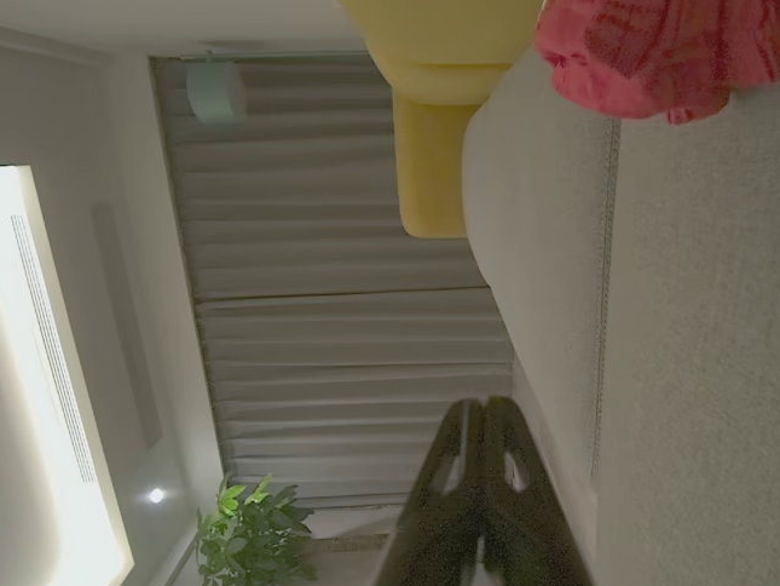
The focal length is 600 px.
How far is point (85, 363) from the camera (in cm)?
294.3
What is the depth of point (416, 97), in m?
2.212
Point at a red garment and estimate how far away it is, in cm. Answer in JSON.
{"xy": [672, 19], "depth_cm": 16.1}
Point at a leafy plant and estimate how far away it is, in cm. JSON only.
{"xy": [253, 534], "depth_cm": 329.9}
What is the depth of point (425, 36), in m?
1.106
